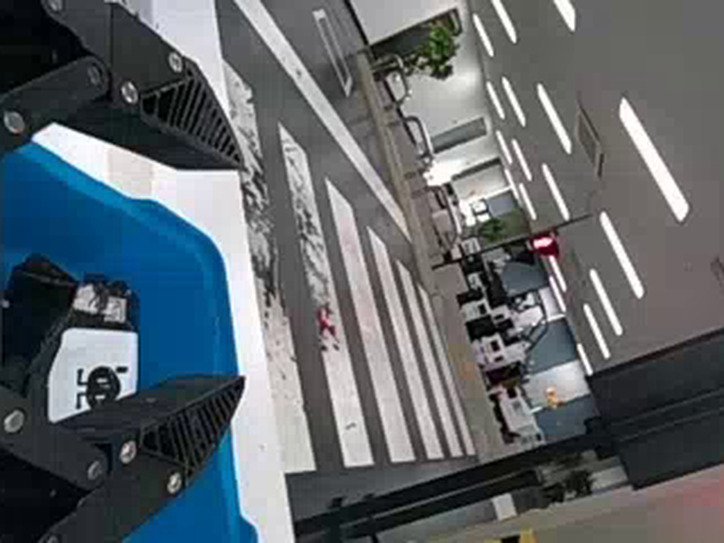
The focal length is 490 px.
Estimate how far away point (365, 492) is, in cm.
255.9
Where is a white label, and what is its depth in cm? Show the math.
Pixel: (93, 369)
Edges: (50, 375), (136, 375)
Span in pixels = 136 - 50 = 86 px
Physical span ~ 5.0 cm
Distance = focal length * physical span / span in pixels = 490 * 5.0 / 86 = 28.5 cm
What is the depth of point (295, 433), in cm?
207.7
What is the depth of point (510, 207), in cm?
761.2
